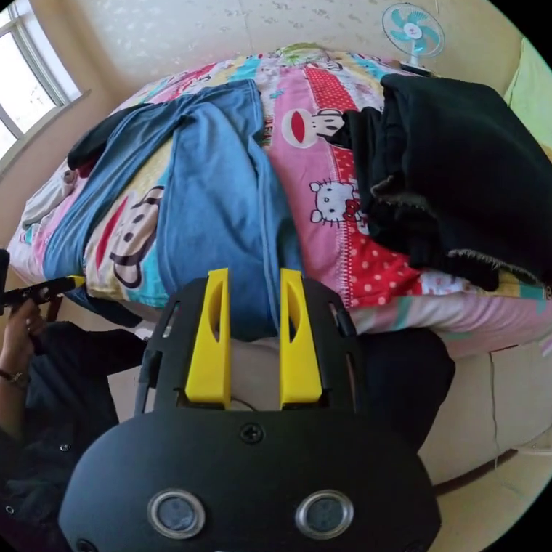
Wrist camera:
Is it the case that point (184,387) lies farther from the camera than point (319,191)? no
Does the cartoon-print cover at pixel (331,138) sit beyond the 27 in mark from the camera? no
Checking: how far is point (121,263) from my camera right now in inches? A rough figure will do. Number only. 10
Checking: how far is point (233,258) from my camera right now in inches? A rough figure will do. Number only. 10
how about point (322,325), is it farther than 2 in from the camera yes
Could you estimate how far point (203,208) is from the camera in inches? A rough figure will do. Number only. 11
